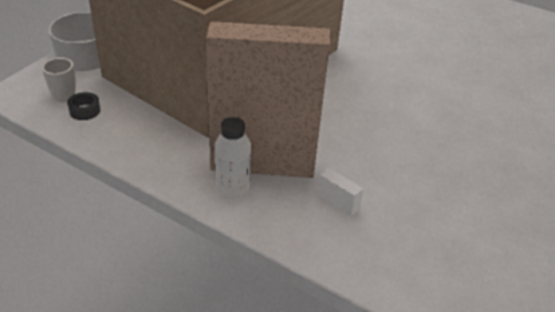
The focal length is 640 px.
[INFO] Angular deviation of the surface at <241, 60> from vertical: 0°
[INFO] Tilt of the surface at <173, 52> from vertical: 0°
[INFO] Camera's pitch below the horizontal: 40°
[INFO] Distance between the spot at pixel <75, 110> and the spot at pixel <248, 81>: 0.31 m
